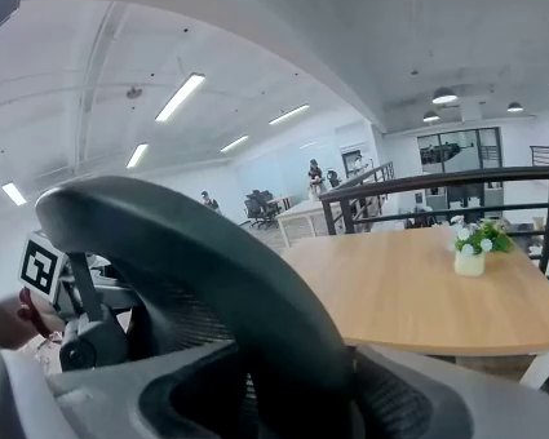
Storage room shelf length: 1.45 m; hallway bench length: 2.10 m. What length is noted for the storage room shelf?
1.45 m
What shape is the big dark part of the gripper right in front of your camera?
It is a long, curved arch shape.
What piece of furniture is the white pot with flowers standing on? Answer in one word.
Table
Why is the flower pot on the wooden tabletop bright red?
It isn't red; it's white.
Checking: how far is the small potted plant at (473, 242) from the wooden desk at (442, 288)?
roughly 178 millimetres
